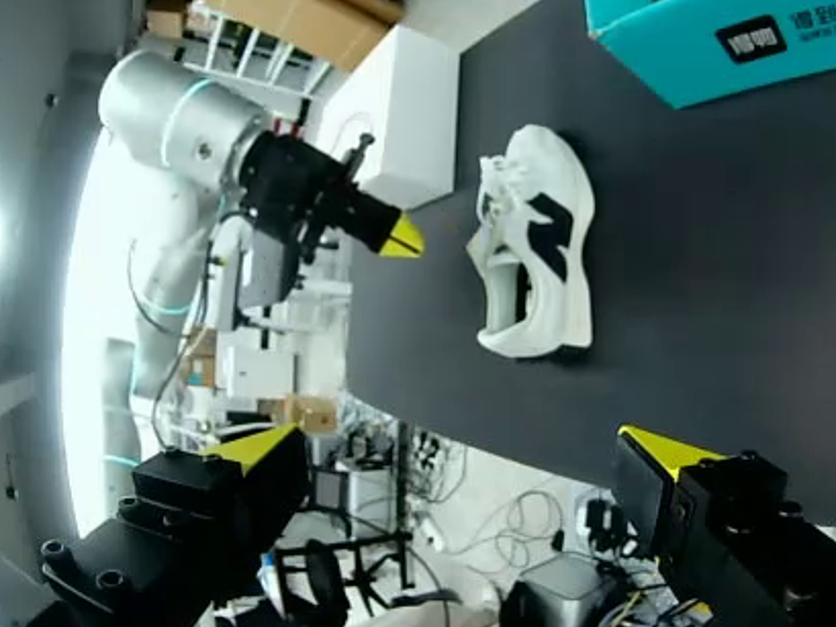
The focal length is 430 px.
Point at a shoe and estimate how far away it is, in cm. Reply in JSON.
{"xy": [532, 252], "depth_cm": 44.5}
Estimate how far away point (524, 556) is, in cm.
140.8
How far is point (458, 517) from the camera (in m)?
1.738
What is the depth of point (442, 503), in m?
1.847
